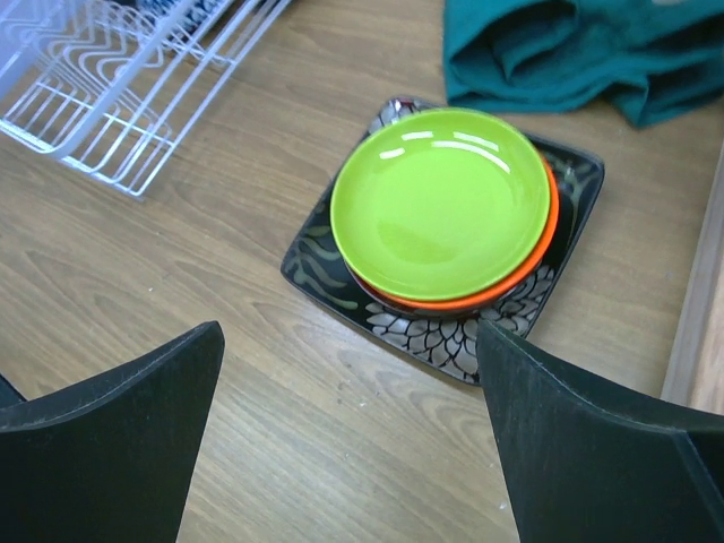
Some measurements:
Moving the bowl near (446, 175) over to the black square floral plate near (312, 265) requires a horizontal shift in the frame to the left.
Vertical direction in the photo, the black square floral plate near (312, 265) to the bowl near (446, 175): up.
